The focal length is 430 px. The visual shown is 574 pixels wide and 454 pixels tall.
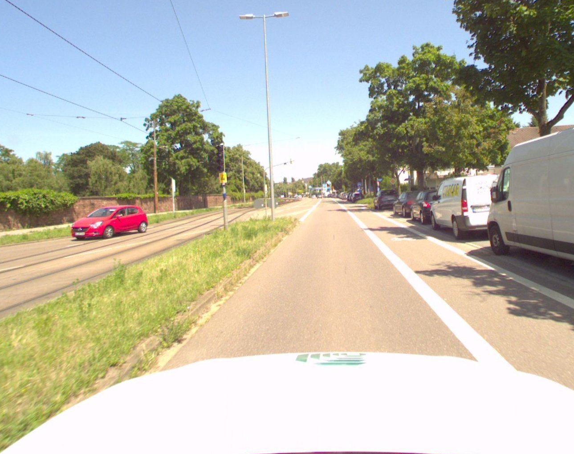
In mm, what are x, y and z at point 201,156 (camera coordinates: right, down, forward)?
(-11311, -9597, 59440)

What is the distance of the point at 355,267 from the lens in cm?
869

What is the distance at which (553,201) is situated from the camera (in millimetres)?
6840

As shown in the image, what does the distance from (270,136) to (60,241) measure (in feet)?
34.5

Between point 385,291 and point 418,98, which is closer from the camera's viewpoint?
point 385,291

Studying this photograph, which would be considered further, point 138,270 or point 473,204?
point 473,204

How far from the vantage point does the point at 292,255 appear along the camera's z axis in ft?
35.0

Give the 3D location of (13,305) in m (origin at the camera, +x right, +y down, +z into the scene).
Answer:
(-4.26, 1.19, 7.39)

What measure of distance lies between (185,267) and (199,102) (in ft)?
188

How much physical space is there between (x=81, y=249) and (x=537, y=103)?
16.1 meters

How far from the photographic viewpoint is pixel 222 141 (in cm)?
6368

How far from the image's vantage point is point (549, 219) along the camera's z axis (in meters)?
7.05

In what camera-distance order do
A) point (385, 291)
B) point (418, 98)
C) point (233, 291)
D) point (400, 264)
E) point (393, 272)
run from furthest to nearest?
point (418, 98) → point (400, 264) → point (393, 272) → point (233, 291) → point (385, 291)

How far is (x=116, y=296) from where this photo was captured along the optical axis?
20.9ft

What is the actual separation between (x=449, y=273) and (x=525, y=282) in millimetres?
1274

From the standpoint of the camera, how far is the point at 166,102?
61818 millimetres

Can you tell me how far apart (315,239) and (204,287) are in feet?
25.4

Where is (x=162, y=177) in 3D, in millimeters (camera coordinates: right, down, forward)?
(-16816, -7010, 61485)

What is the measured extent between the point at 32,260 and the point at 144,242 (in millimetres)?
4165

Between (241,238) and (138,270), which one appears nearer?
(138,270)

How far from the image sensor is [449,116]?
21246mm

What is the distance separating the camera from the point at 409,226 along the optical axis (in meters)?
18.0

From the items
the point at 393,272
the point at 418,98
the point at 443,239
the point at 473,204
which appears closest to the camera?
the point at 393,272
